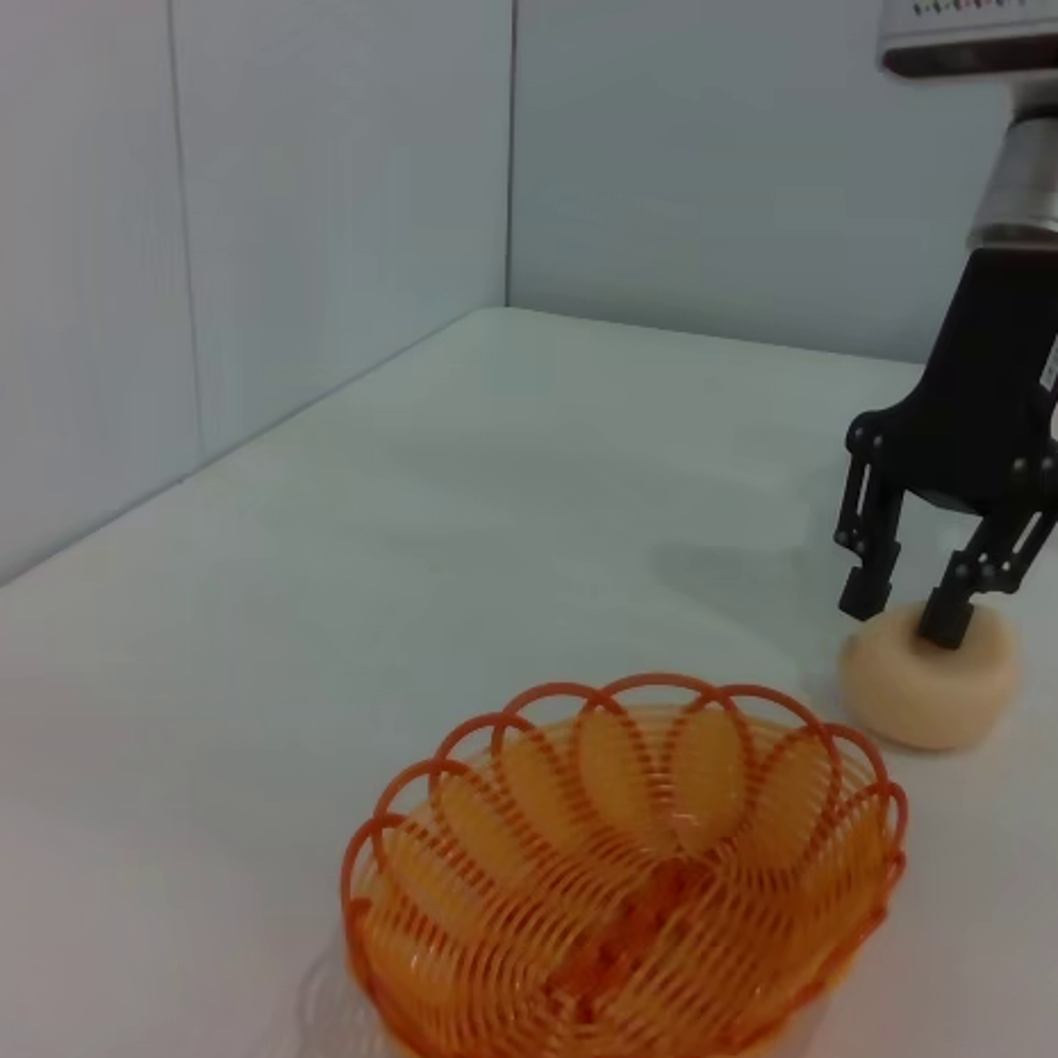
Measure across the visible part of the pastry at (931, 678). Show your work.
True size ≈ 6.3 cm
Edge pixels: (838, 678), (1020, 678)
Apparent size = 1020 − 838 = 182 px
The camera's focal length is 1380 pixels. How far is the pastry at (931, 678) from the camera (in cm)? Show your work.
Distance = focal length × true size ÷ apparent size = 1380 × 6.3 ÷ 182 = 47.8 cm
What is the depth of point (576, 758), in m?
0.434
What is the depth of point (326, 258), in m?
0.757
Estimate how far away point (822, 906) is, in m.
0.398
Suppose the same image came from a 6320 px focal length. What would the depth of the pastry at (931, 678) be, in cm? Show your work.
Distance = focal length × true size ÷ apparent size = 6320 × 6.3 ÷ 182 = 218.8 cm
